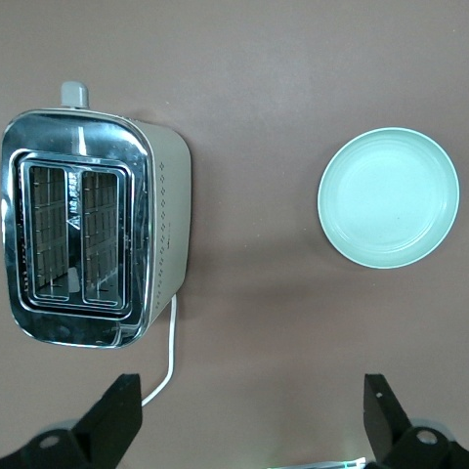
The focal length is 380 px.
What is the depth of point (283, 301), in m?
0.589
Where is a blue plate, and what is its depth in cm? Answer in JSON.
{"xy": [388, 192], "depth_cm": 54.6}
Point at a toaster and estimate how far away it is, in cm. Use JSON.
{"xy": [95, 183], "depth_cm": 38.5}
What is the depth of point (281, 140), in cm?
53.6
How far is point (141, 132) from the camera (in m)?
0.374
